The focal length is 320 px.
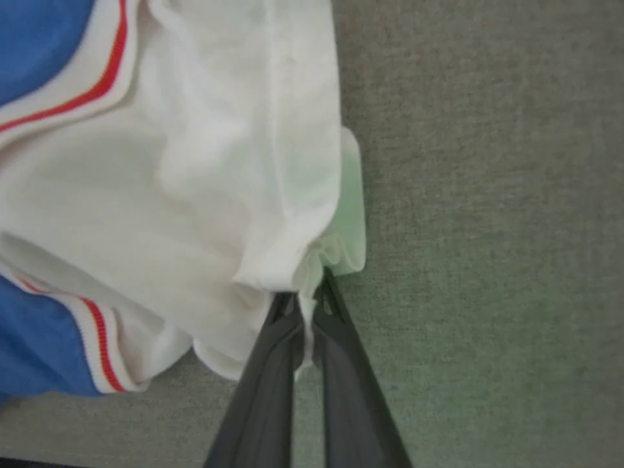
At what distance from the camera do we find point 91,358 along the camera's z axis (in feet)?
0.318

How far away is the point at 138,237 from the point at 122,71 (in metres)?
0.047

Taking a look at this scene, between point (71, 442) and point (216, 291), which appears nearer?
point (216, 291)

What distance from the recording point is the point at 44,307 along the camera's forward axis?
103 millimetres

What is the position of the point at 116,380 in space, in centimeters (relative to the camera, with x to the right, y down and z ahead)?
(-6.1, 4.6, 9.9)

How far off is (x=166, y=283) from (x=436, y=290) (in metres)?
0.076

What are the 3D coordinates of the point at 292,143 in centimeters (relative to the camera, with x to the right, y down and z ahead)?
(-0.5, -2.2, 7.9)

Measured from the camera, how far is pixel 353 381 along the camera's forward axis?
0.203ft

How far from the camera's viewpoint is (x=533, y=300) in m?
0.087

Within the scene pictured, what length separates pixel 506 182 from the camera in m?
0.086

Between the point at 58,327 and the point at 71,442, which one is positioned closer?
the point at 58,327

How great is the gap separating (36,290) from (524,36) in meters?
0.165

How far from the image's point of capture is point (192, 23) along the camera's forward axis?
0.272 ft

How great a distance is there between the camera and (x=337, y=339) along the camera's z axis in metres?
0.071

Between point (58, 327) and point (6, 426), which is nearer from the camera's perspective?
point (58, 327)

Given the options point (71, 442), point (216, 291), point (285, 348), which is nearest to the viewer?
point (285, 348)

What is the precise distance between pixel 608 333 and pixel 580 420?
0.027 meters

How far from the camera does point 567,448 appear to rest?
92 mm

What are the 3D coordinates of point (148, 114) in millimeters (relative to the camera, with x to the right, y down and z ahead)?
(-46, -34, 90)

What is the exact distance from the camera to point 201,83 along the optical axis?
83 millimetres

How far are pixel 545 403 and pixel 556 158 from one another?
0.070m

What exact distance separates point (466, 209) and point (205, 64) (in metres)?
0.079

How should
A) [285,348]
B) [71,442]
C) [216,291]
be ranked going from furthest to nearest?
[71,442]
[216,291]
[285,348]
